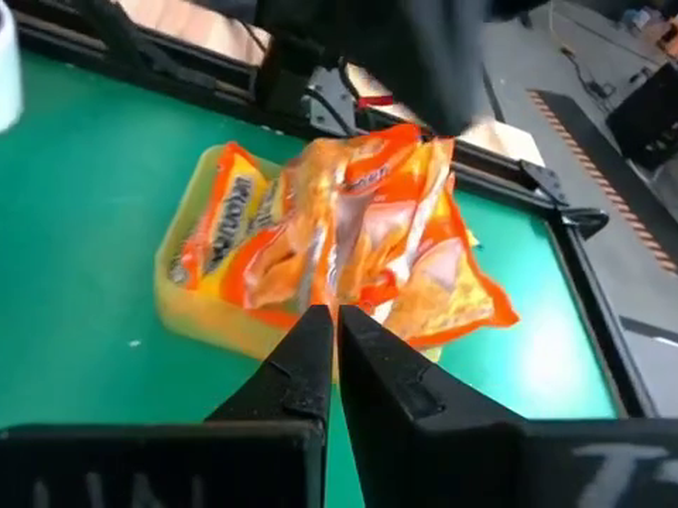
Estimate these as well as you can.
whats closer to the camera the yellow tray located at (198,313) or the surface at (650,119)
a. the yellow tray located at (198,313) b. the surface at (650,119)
a.
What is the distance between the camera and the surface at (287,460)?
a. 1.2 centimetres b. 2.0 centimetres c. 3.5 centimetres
c.
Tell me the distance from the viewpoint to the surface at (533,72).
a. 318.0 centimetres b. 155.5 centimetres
a.
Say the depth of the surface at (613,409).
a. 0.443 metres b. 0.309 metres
a.
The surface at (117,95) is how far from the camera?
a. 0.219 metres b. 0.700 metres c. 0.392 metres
c.
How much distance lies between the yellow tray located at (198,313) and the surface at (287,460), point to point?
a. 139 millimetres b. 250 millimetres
b.
